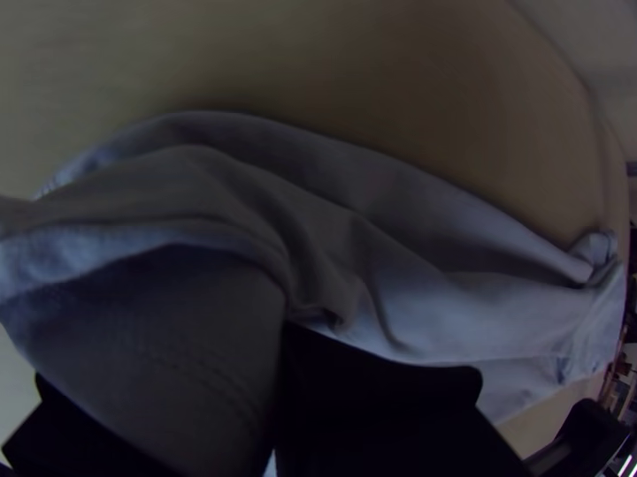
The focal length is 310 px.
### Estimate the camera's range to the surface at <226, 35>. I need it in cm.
It's roughly 11.6 centimeters from the lens.

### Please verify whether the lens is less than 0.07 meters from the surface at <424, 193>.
Nope.

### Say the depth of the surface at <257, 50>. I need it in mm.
Looks like 122 millimeters.

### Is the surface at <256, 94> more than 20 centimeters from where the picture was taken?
Nope.

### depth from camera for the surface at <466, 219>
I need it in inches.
Roughly 6.2 inches from the viewpoint.

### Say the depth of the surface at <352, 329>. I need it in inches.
It's roughly 5.1 inches from the lens.

